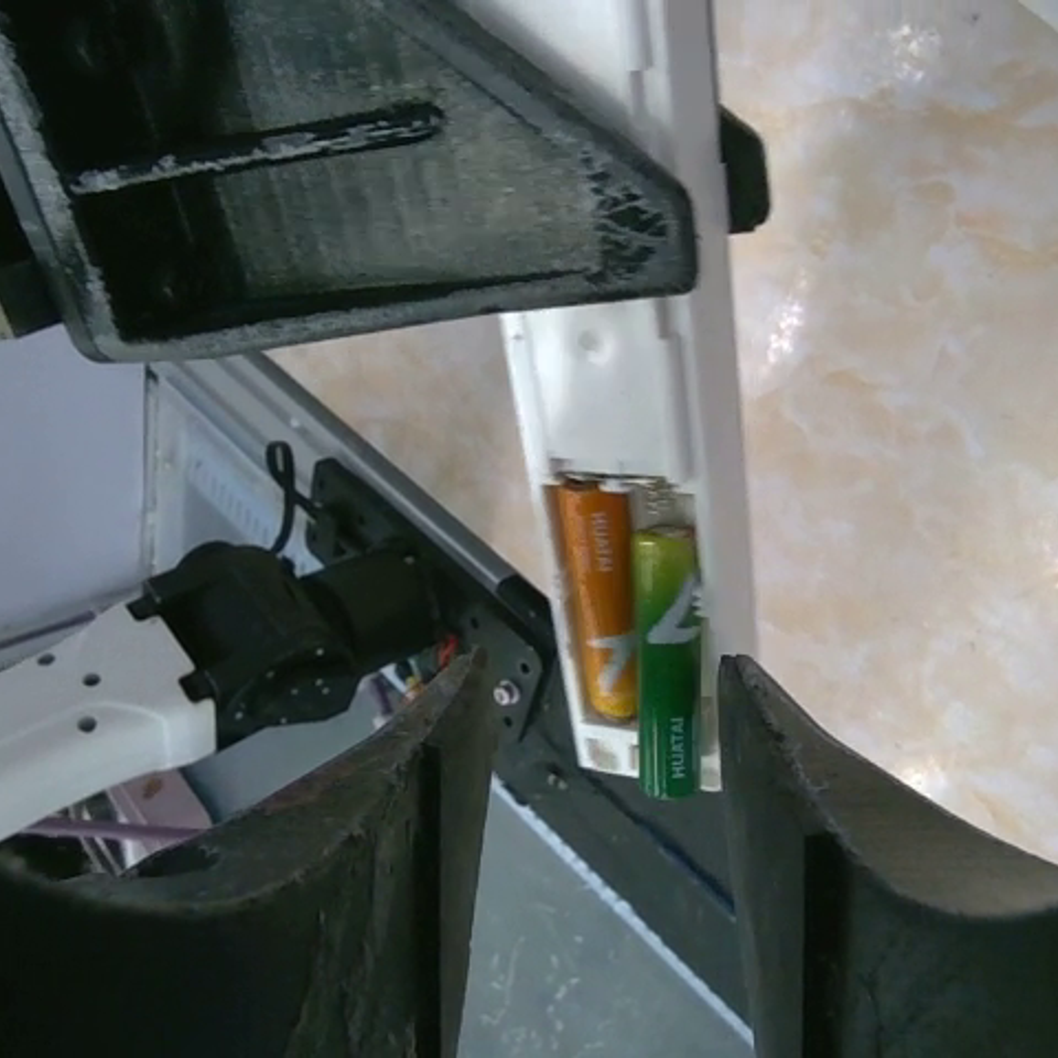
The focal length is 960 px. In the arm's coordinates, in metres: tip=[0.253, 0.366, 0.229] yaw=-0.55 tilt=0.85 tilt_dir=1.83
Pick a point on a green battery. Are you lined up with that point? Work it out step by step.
Green battery: at (666, 651)
Going straight down, the gripper lands at: (629, 654)
Error right in the image ≈ 0.007 m
Error up in the image ≈ 0.002 m
Image right, in the arm's axes = (cos(yaw), sin(yaw)) = (cos(-0.55), sin(-0.55)) = (0.853, -0.523)
Image up, in the arm's axes = (-sin(yaw), cos(yaw)) = (0.523, 0.853)
Move = error right × image right + error up × image up = 0.007 × (0.853, -0.523) + 0.002 × (0.523, 0.853) = (0.007, -0.002) m
New position = tip + move = (0.253, 0.366) + (0.007, -0.002) = (0.260, 0.364) m
Distance to move = √(0.007² + (-0.002)²) = 0.007 m
Lined up (within 0.02 m)? 0.007 < 0.02, so yes
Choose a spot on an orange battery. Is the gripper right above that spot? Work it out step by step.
Orange battery: at (596, 596)
Going straight down, the gripper lands at: (629, 654)
Error right in the image ≈ -0.004 m
Error up in the image ≈ 0.010 m
Image right, in the arm's axes = (cos(yaw), sin(yaw)) = (cos(-0.55), sin(-0.55)) = (0.853, -0.523)
Image up, in the arm's axes = (-sin(yaw), cos(yaw)) = (0.523, 0.853)
Move = error right × image right + error up × image up = -0.004 × (0.853, -0.523) + 0.010 × (0.523, 0.853) = (0.002, 0.011) m
New position = tip + move = (0.253, 0.366) + (0.002, 0.011) = (0.255, 0.377) m
Distance to move = √(0.002² + 0.011²) = 0.011 m
Lined up (within 0.02 m)? 0.011 < 0.02, so yes
